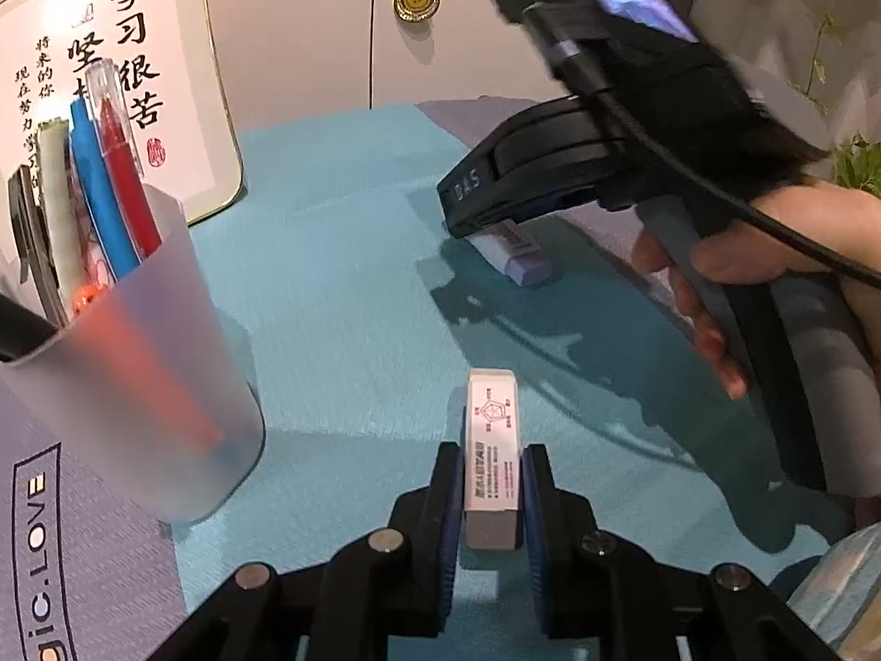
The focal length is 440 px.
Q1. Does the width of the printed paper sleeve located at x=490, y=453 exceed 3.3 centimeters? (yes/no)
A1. No

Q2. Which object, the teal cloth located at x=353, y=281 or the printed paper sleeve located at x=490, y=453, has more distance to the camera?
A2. The teal cloth

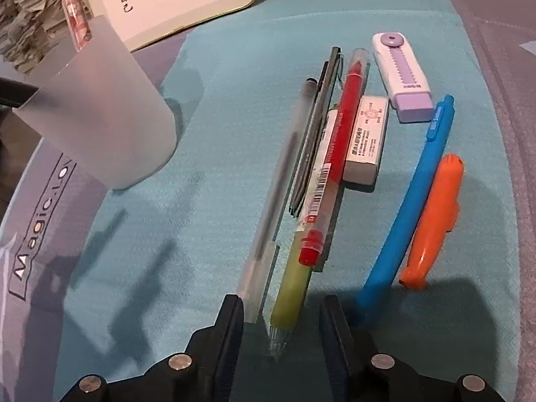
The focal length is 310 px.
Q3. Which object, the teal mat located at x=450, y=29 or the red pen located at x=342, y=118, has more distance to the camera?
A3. The teal mat

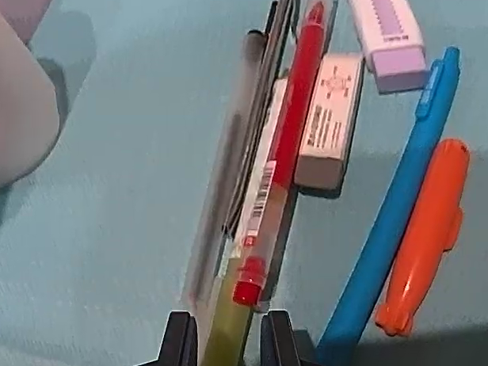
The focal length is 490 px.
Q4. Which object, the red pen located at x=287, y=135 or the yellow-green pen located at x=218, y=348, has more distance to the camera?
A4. The red pen

